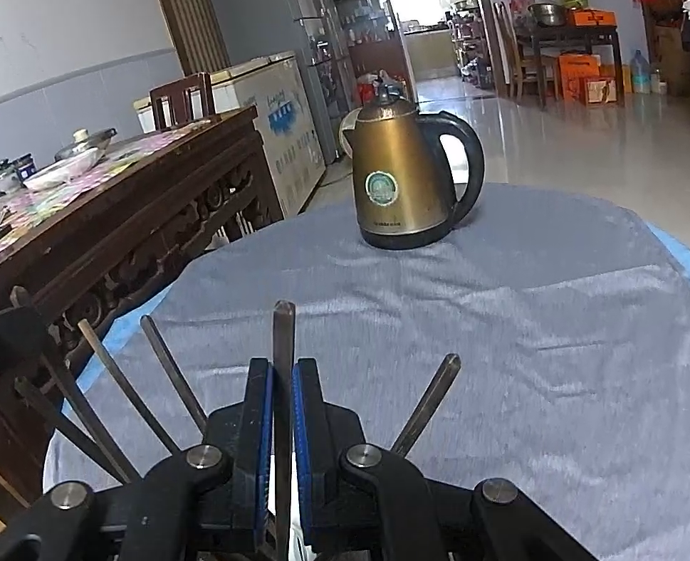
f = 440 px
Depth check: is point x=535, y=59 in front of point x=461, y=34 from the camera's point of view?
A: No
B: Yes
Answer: B
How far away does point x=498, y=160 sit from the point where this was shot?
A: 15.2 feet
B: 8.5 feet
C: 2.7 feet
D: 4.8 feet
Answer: B
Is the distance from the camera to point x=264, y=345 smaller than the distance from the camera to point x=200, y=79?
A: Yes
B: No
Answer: A
